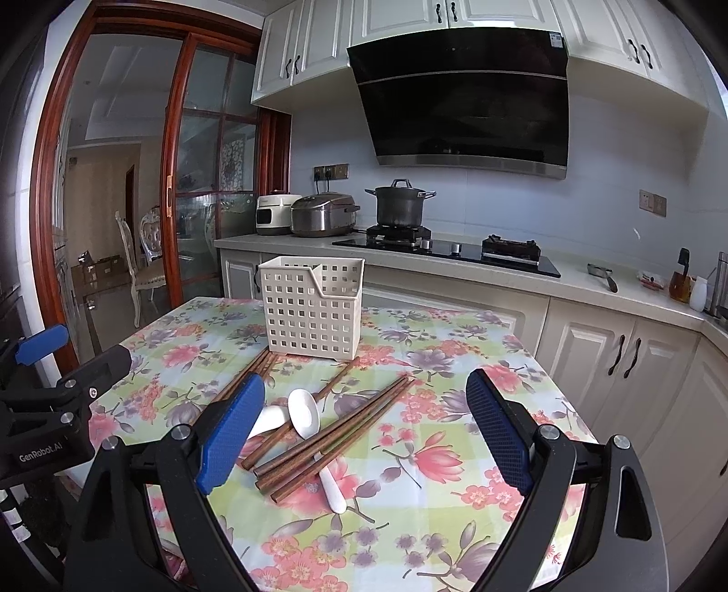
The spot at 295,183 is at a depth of 1.722m.
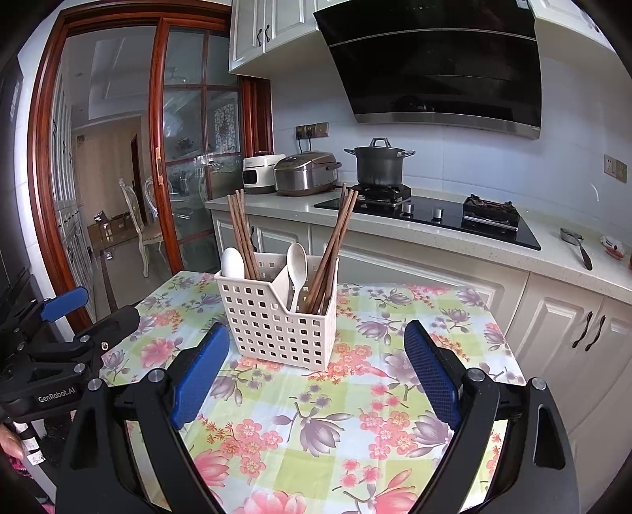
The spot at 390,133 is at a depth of 1.098m.
